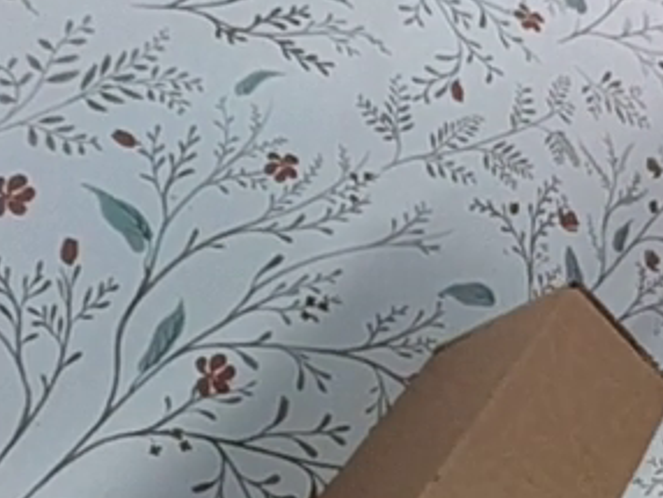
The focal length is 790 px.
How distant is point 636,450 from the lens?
218 mm

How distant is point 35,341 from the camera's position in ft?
0.821

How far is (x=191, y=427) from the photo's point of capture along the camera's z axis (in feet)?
0.859

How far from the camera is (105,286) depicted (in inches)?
10.47

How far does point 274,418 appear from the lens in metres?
0.275

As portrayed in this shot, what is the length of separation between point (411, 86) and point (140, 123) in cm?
12.6

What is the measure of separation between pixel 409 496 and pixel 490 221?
17.4cm

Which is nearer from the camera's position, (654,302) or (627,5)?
(654,302)

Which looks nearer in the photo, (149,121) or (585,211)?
(149,121)

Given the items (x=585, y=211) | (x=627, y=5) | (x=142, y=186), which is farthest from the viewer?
(x=627, y=5)

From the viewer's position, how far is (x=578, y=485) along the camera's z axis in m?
0.206

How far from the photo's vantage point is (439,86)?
1.176 feet

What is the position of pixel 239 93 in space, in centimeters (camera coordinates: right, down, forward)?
(-3.7, -6.3, 31.4)

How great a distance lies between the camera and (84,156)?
27.9 cm

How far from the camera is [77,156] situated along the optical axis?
0.911 ft

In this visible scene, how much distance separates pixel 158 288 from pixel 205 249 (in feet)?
0.077

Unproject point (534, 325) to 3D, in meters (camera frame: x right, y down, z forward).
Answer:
(0.059, 0.022, 0.225)

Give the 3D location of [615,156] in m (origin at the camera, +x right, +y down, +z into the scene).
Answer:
(0.148, -0.050, 0.395)

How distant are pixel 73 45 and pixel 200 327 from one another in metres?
0.123

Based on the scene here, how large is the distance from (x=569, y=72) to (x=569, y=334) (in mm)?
221

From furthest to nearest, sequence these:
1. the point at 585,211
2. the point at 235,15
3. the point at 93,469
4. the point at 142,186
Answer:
the point at 585,211 > the point at 235,15 > the point at 142,186 > the point at 93,469

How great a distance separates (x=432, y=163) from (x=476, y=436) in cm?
16.5
